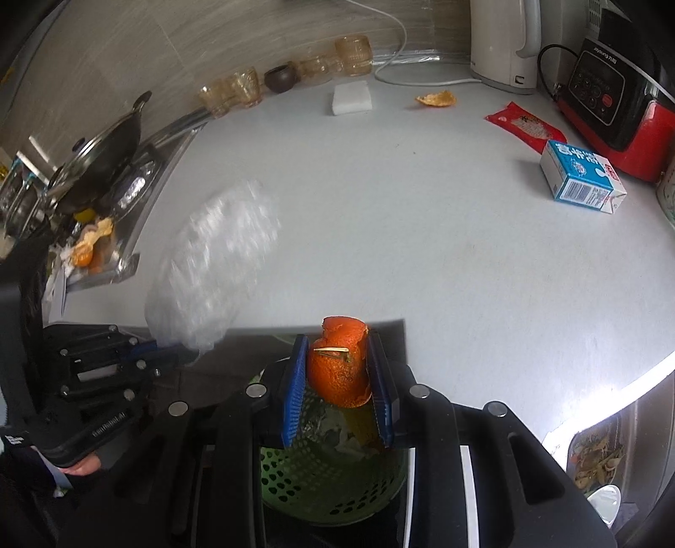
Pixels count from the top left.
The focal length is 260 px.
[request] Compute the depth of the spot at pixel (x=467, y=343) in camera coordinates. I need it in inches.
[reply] 6.8
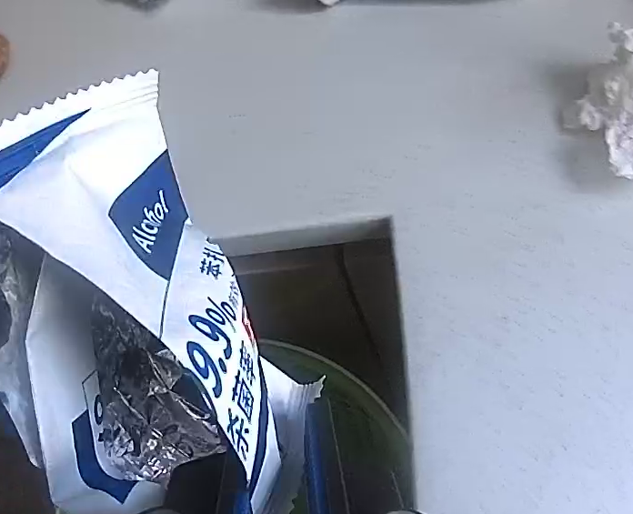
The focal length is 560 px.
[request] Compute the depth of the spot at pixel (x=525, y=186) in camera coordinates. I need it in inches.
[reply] 8.5
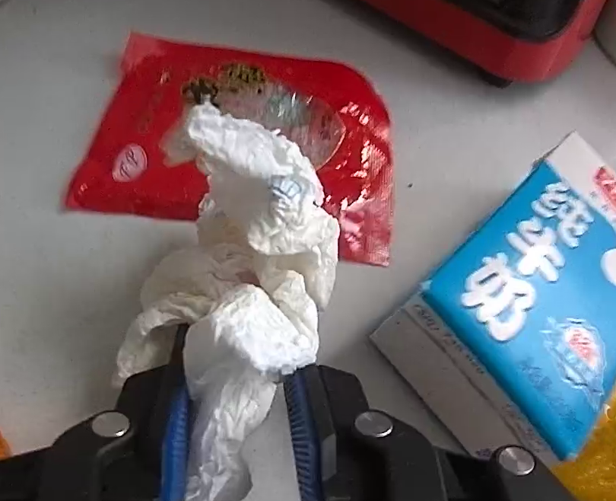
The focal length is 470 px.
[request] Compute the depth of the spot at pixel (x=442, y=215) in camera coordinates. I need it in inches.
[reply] 7.0
